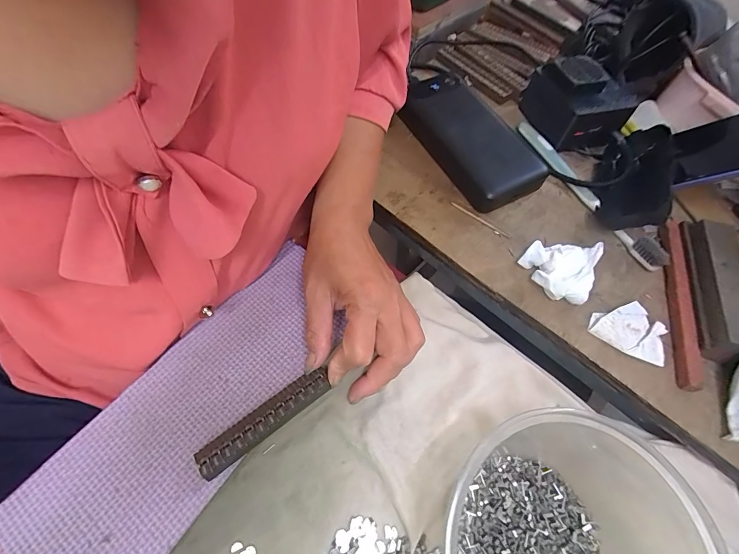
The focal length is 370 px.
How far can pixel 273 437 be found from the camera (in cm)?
25.5

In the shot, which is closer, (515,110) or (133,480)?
(133,480)

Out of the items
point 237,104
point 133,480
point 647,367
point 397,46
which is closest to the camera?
point 237,104

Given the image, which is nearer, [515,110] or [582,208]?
[582,208]

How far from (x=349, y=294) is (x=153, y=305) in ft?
0.415

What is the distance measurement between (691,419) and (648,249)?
0.131 metres

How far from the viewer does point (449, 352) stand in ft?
0.959

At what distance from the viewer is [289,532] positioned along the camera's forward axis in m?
0.229

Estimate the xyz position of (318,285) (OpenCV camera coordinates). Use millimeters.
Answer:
(-36, 6, 263)

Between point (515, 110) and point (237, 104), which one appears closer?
point (237, 104)

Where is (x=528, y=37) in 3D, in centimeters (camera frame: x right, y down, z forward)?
(18.9, -28.4, 44.4)

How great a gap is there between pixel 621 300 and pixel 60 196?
371mm

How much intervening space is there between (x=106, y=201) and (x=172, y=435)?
0.161 meters

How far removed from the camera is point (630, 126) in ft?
1.252

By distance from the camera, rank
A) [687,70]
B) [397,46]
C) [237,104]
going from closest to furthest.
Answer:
[237,104]
[397,46]
[687,70]

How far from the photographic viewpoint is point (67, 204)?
0.600ft

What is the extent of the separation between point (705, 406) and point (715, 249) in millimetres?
124

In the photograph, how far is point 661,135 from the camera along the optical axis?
1.045ft

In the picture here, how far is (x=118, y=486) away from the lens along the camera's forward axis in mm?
238

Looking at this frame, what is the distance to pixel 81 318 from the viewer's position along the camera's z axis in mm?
256

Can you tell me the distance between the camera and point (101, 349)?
274mm

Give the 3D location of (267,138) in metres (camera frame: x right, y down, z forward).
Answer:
(-0.056, -0.076, 0.205)

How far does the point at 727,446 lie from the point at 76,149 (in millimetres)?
409
